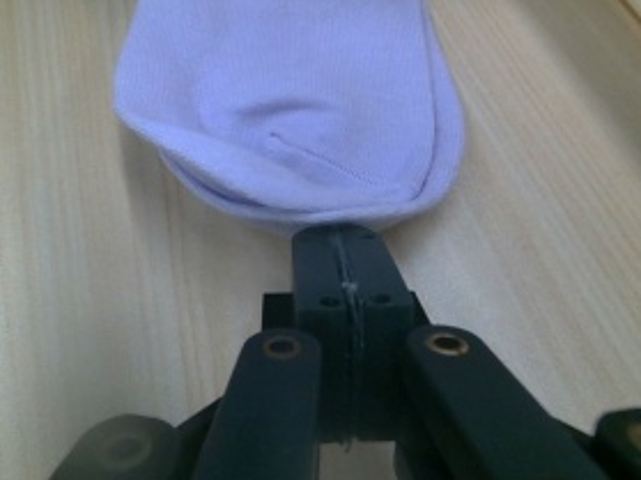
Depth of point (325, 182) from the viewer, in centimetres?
I'd say 10.2 centimetres.
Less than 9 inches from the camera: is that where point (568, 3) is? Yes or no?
Yes
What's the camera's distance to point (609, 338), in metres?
The depth is 0.110 metres.
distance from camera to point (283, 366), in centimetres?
It's about 6.3 centimetres away.
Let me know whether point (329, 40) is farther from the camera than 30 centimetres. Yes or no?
No
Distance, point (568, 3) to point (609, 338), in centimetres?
Roughly 10.1 centimetres.
